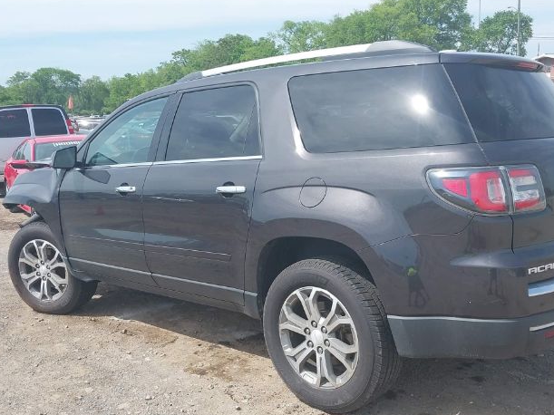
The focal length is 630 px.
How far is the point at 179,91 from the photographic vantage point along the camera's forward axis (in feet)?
14.7

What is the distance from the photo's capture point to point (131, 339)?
491 cm

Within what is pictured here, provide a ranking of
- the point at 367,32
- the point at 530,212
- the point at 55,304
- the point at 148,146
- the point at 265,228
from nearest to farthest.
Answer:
the point at 530,212 < the point at 265,228 < the point at 148,146 < the point at 55,304 < the point at 367,32

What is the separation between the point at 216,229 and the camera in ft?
13.1

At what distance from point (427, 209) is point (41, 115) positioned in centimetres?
1348

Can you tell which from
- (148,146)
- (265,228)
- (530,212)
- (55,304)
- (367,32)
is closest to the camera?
(530,212)

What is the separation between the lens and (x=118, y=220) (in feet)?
15.4

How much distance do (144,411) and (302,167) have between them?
169 cm

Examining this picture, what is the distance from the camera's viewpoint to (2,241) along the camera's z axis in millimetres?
9262

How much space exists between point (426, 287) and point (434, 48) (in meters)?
1.38

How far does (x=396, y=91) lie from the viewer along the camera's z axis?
130 inches

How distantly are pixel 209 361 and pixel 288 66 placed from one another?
2.08 meters

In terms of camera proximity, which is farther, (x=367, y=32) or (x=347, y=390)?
(x=367, y=32)

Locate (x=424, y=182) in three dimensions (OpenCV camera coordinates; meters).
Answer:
(0.72, -0.12, 3.05)

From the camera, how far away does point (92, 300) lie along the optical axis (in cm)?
598

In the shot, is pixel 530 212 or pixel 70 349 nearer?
pixel 530 212

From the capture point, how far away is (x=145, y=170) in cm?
453

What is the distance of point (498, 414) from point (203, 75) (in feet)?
9.55

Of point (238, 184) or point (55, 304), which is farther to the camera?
point (55, 304)

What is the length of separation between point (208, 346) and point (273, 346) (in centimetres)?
108

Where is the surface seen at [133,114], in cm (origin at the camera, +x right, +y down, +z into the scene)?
(-107, -70, 480)

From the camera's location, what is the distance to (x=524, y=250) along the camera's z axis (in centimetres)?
296

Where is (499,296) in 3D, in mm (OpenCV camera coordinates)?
(1044, 420, 2923)
